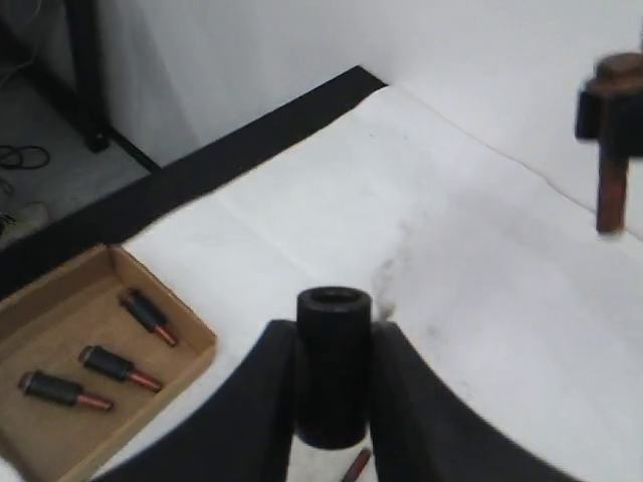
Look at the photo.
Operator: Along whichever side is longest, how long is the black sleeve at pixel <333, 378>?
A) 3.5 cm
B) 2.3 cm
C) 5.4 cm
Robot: A)
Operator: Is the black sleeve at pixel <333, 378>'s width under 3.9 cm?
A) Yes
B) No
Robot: A)
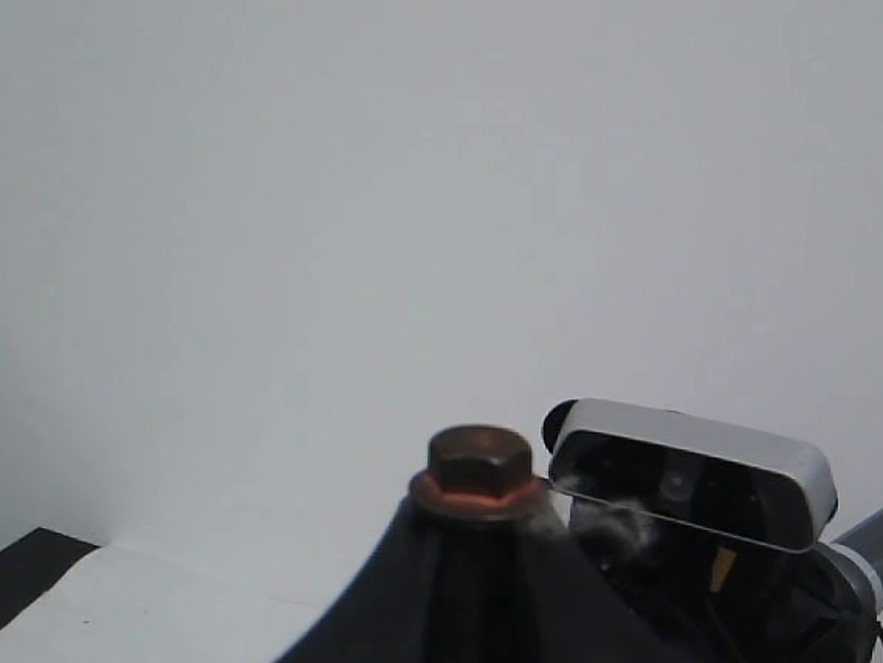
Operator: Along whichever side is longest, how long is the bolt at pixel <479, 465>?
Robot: 1.5 cm
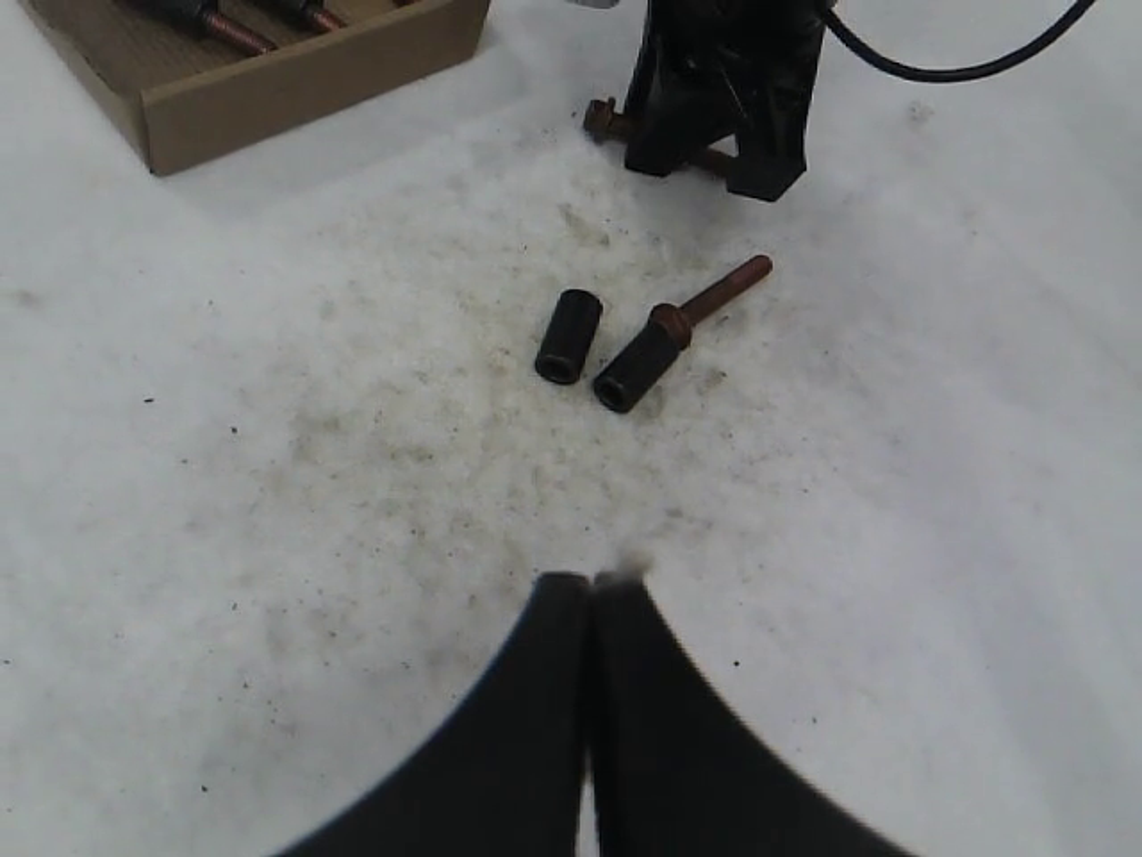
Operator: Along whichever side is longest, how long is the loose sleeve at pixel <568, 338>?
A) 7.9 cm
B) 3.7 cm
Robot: B)
